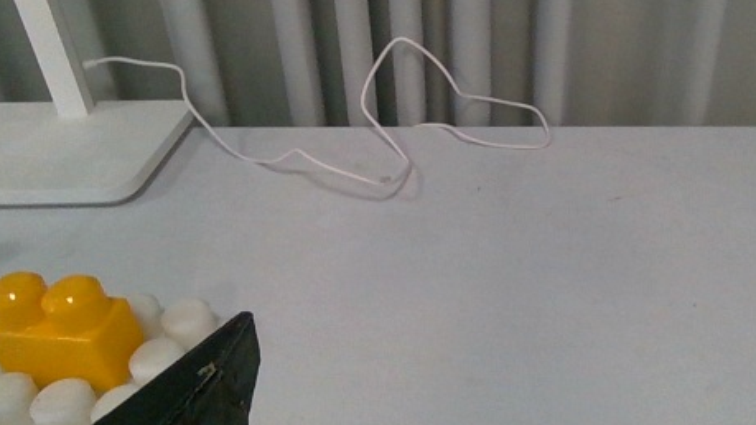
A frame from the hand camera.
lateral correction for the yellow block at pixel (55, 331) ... left
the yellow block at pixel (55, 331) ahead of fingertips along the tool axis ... 14.5 centimeters
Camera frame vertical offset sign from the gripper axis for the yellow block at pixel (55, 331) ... down
